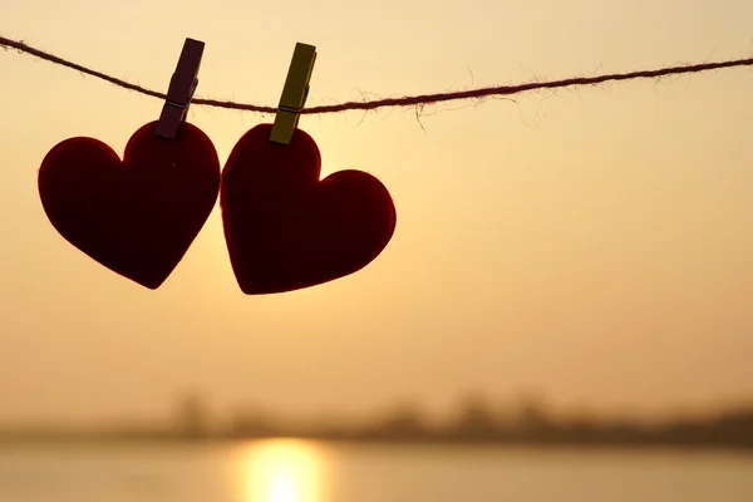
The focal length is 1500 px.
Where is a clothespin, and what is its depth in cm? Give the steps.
Location: (294, 93)
Opposite edges: (279, 142), (308, 45)
Apparent size = sqrt((308 - 279)^2 + (142 - 45)^2) = 101 px
Real size: about 3.5 cm
Depth = focal length * real size / apparent size = 1500 * 3.5 / 101 = 52.0 cm
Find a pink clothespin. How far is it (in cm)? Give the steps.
Location: (181, 89)
Opposite edges: (166, 138), (197, 40)
Apparent size = sqrt((197 - 166)^2 + (138 - 40)^2) = 103 px
Real size: about 3.6 cm
Depth = focal length * real size / apparent size = 1500 * 3.6 / 103 = 52.4 cm
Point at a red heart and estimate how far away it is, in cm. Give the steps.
Location: (132, 198)
Opposite edges: (42, 203), (218, 191)
Apparent size = sqrt((218 - 42)^2 + (203 - 191)^2) = 176 px
Real size: about 6.2 cm
Depth = focal length * real size / apparent size = 1500 * 6.2 / 176 = 52.8 cm
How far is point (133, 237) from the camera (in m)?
0.522
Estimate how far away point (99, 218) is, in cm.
52.1
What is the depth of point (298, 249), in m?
0.526
